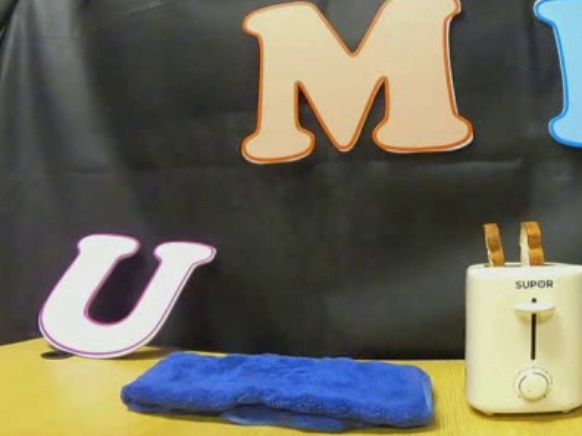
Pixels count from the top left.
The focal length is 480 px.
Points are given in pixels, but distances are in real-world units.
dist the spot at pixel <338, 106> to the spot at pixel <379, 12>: 21.5cm
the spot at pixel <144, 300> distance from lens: 77.1cm
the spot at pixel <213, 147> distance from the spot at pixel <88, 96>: 37.3cm
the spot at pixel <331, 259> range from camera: 73.7cm
